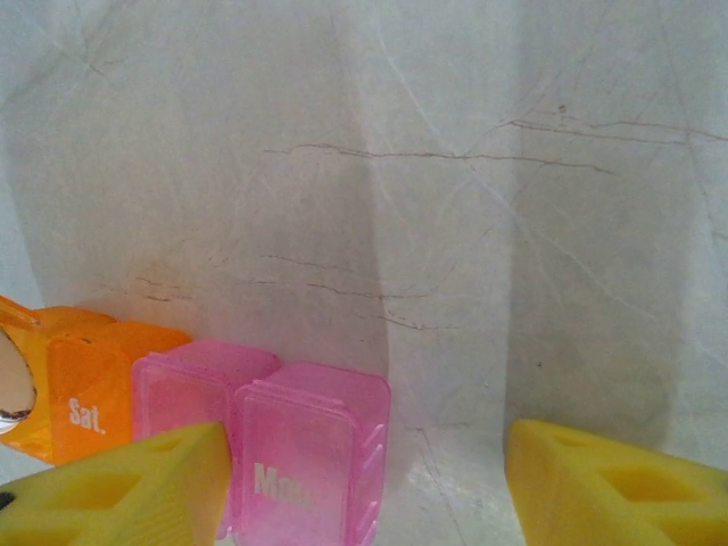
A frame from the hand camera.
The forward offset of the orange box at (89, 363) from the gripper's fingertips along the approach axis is 1.8 centimeters.
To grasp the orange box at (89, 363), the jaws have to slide left.
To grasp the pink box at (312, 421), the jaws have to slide left.
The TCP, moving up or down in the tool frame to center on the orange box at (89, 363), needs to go 0.6 centimeters up.
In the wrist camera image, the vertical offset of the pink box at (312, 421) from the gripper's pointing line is 1.0 centimeters up.
